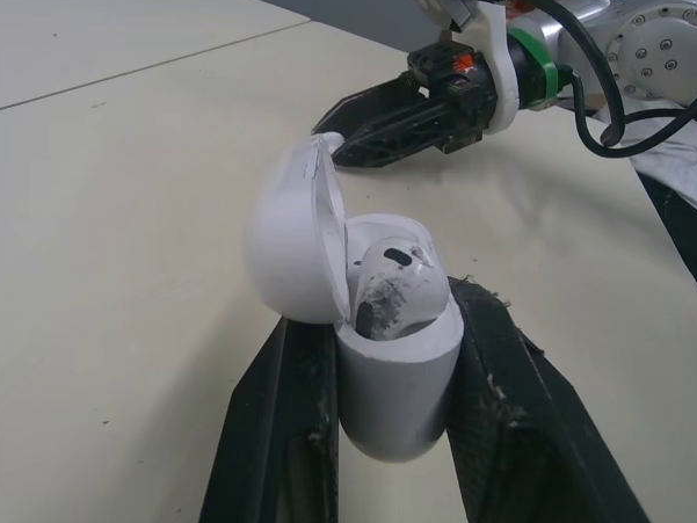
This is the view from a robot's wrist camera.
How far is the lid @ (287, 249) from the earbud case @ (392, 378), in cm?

2.3cm

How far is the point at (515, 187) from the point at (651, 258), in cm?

9.9cm

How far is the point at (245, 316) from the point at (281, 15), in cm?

47.9cm

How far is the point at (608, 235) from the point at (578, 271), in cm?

6.7cm

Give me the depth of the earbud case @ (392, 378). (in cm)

6.5cm

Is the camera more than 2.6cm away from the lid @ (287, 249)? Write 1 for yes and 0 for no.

1

